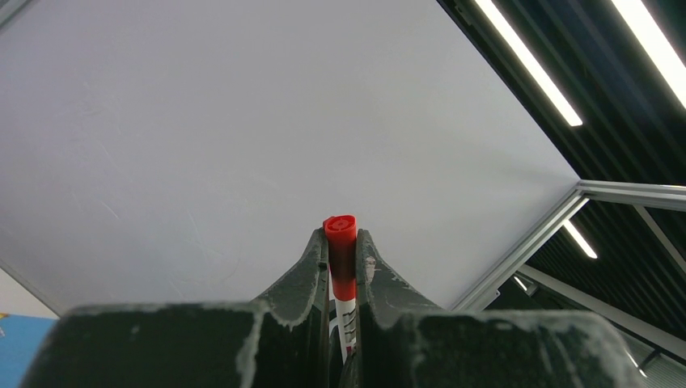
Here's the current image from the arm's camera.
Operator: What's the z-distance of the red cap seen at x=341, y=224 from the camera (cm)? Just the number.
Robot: 13.1
